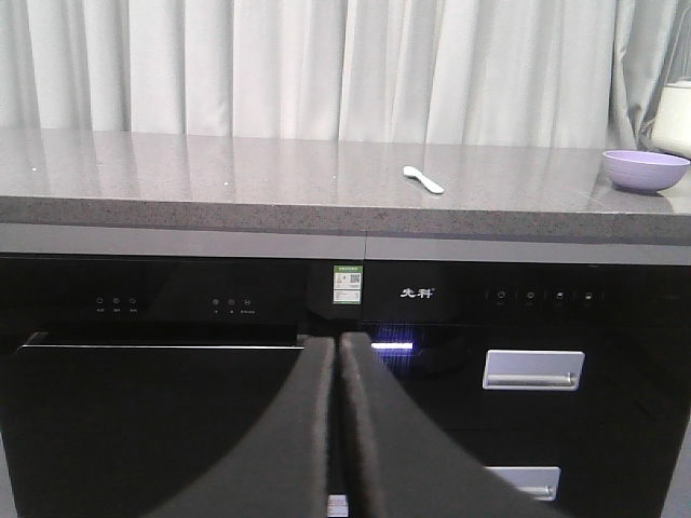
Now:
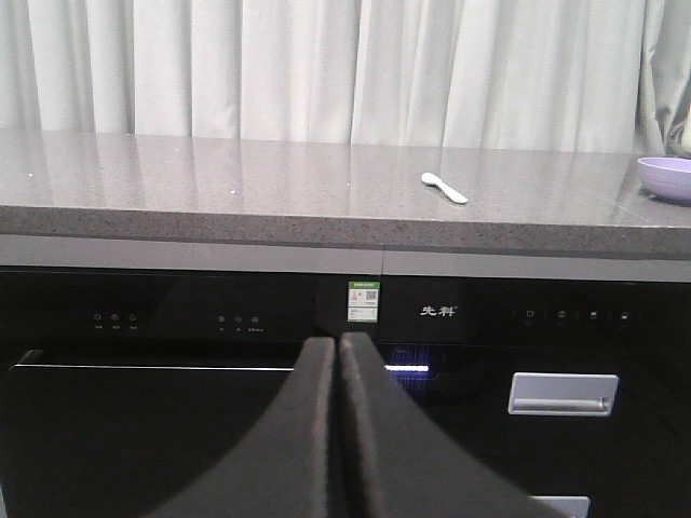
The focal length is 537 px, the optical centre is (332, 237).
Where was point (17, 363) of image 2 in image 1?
[24, 343]
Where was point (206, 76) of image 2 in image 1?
[199, 76]
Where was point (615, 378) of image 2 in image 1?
[582, 354]
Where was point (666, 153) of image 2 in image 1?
[637, 148]
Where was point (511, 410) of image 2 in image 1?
[485, 385]
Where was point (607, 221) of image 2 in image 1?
[571, 209]
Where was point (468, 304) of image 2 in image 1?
[443, 286]
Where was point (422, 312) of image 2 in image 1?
[402, 294]
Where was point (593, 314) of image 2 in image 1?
[559, 295]
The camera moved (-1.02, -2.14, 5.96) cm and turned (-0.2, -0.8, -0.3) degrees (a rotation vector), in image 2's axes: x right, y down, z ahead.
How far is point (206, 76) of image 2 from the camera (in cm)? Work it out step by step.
Same point in image 1: (199, 76)
Lens distortion: small
Corrected for the turn = (199, 76) rotated by (0.2, 0.8, 0.3) degrees = (208, 74)
Parallax in x = 208 - 206 = 2 px, too small to triangulate
Depth ≈ 126.7 cm
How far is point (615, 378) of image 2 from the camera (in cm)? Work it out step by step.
Same point in image 1: (582, 354)
Lens distortion: small
Corrected for the turn = (582, 354) rotated by (0.2, 0.8, 0.3) degrees = (590, 354)
Parallax in x = 590 - 615 = -25 px
Pixels from centre = 590 - 332 = 258 px
Depth = (focal length * move right - pixels from centre * move ahead) / parallax = (537 * (-1.02) - 258 * 5.96) / (-25) = (-547.74 - 1537.68) / (-25) = -2085.42 / (-25) = 83.4 cm
